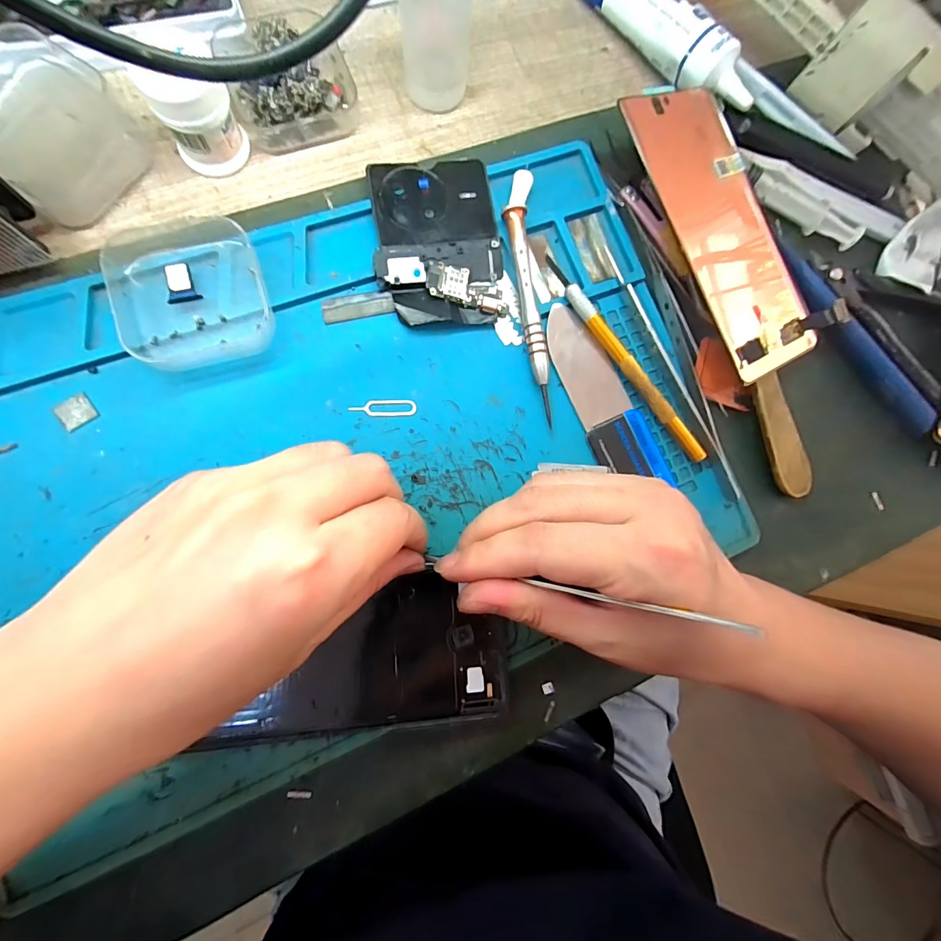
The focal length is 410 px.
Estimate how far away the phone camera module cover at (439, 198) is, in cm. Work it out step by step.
Edge pixels: (372, 206), (491, 199)
Physical size across the view ≈ 6.3 cm
Apparent size = sqrt((491 - 372)^2 + (206 - 199)^2) = 119 px
Depth = focal length * physical size / apparent size = 410 * 6.3 / 119 = 21.7 cm
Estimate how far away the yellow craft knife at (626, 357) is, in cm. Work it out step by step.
Edge pixels: (546, 259), (702, 461)
Physical size across the view ≈ 13.7 cm
Apparent size = sqrt((702 - 546)^2 + (461 - 259)^2) = 255 px
Depth = focal length * physical size / apparent size = 410 * 13.7 / 255 = 22.0 cm
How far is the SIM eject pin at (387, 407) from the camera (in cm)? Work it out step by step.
Edge pixels: (348, 409), (417, 408)
Physical size across the view ≈ 3.5 cm
Apparent size = sqrt((417 - 348)^2 + (409 - 408)^2) = 69 px
Depth = focal length * physical size / apparent size = 410 * 3.5 / 69 = 20.8 cm
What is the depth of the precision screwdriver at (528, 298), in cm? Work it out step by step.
Edge pixels: (524, 168), (549, 427)
Physical size across the view ≈ 13.8 cm
Apparent size = sqrt((549 - 524)^2 + (427 - 168)^2) = 260 px
Depth = focal length * physical size / apparent size = 410 * 13.8 / 260 = 21.8 cm
